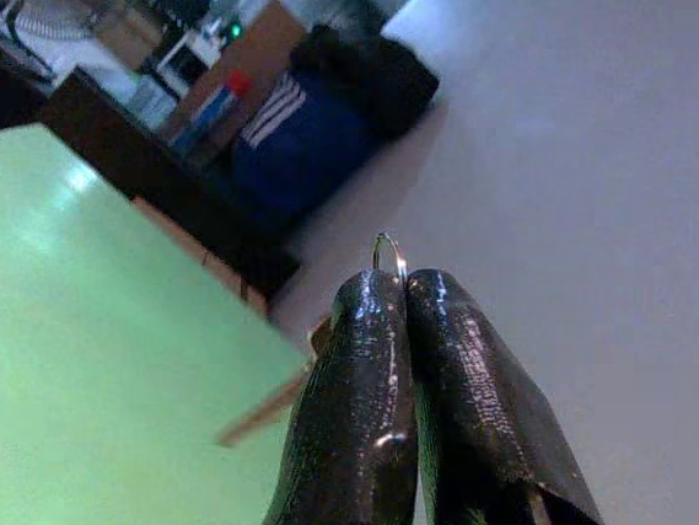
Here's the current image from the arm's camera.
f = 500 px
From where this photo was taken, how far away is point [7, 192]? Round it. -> 37 cm
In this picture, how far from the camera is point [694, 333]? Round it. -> 35 cm
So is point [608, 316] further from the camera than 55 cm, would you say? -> no
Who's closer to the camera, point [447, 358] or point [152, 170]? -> point [447, 358]
